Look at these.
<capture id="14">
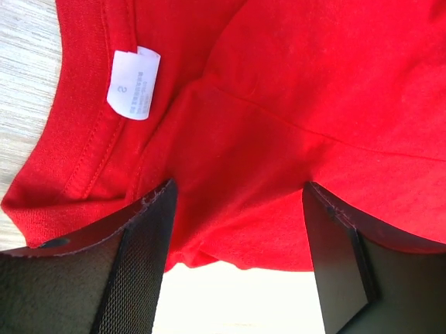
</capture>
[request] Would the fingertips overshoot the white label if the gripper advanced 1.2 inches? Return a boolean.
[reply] True
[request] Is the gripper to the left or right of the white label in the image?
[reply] Right.
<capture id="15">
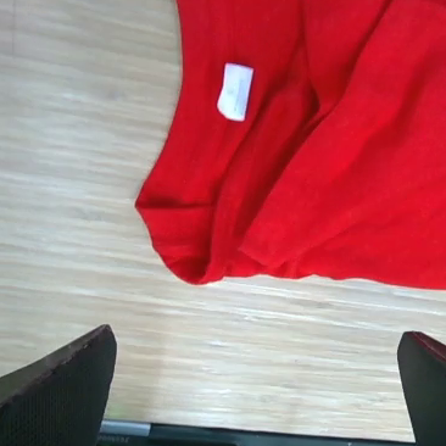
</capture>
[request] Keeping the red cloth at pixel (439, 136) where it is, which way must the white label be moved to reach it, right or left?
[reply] Right.
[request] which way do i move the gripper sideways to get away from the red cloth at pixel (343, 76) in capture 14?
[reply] Left.
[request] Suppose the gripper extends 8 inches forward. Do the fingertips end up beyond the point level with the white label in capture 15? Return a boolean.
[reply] True
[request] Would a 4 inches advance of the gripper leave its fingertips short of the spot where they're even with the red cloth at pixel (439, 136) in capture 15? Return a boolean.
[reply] True
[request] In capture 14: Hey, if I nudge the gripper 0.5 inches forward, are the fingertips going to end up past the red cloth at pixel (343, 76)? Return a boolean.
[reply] False
